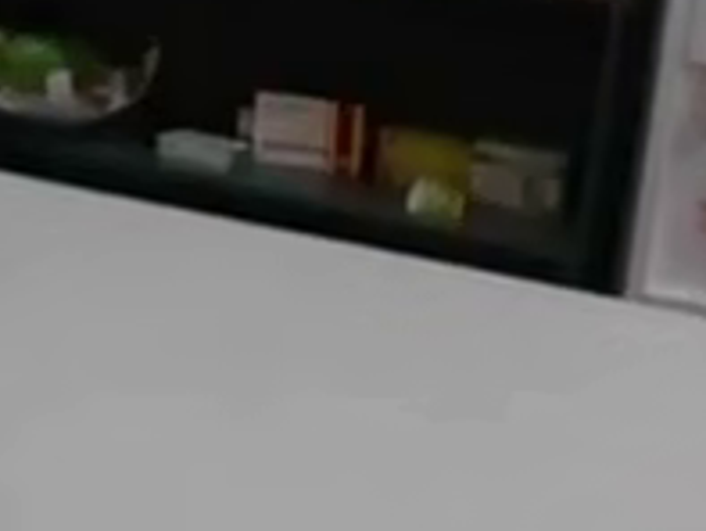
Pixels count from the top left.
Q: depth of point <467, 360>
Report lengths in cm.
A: Somewhere near 58 centimeters.
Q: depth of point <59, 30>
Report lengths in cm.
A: Somewhere near 217 centimeters.
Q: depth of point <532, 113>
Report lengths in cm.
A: Somewhere near 189 centimeters.
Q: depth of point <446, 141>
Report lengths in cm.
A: Somewhere near 190 centimeters.
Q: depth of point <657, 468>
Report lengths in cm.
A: Somewhere near 49 centimeters.
